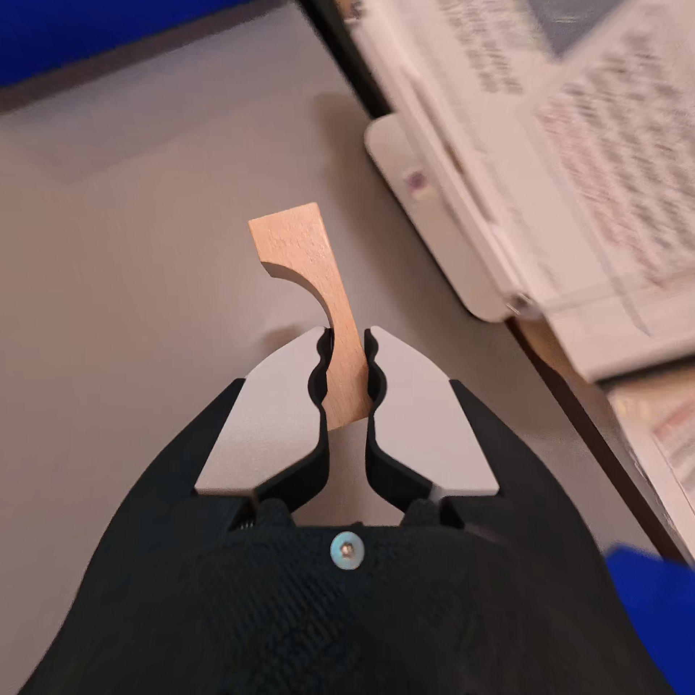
How far off is the point at column 275, row 452 from whoever took this picture?
A) 32 millimeters
B) 48 millimeters
C) 71 millimeters
D) 22 millimeters
C
The point at column 106, row 412 or the point at column 509, row 493: which one is nearer the camera?
A) the point at column 106, row 412
B) the point at column 509, row 493
B
which one closer to camera, the point at column 232, row 506 or the point at column 447, row 73?
A) the point at column 447, row 73
B) the point at column 232, row 506
B
Can you tell how far the point at column 675, row 13 is from the camera?
A) 62 millimeters
B) 109 millimeters
B
If you stretched a string from the point at column 675, row 13 straight to the point at column 348, row 660, how long would it be?
A) 141 millimeters
B) 339 millimeters
C) 526 millimeters
D) 219 millimeters
D
how far is the point at column 232, row 506 from the point at column 509, row 493 in real life
A) 42 millimeters
B) 83 millimeters
C) 59 millimeters
D) 117 millimeters
C
What depth does the camera see the point at column 348, row 660 at?
A) 39 millimeters
B) 167 millimeters
C) 81 millimeters
A
